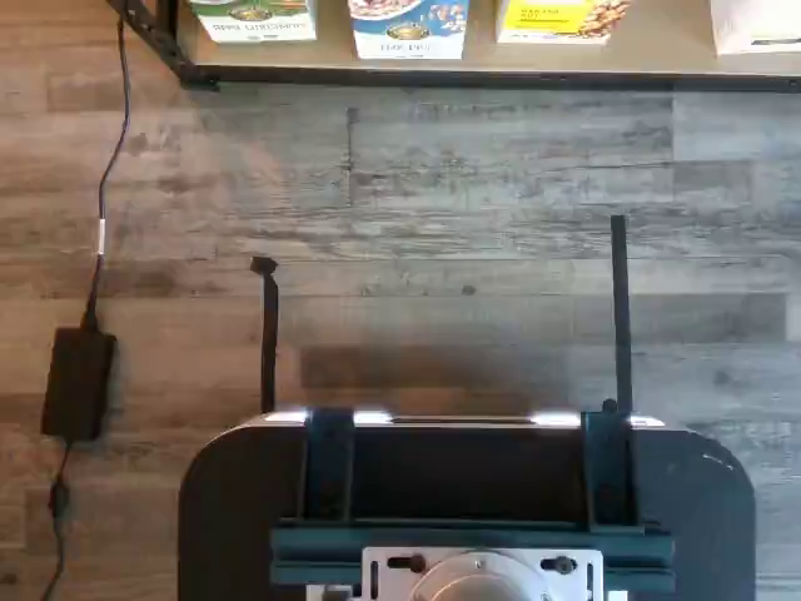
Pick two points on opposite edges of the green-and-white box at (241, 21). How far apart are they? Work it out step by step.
Actual size: about 12.5 cm
Endpoints: (200, 21), (313, 21)
Size in pixels = 313 - 200 = 113 px
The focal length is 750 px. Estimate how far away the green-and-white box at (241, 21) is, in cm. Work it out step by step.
Distance from the camera = focal length * actual size / size in pixels = 750 * 12.5 / 113 = 83.0 cm
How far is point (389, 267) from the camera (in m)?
0.991
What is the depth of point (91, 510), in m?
0.996
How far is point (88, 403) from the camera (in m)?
0.983
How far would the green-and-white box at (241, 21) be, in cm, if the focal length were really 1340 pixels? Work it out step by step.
Distance from the camera = focal length * actual size / size in pixels = 1340 * 12.5 / 113 = 148.2 cm
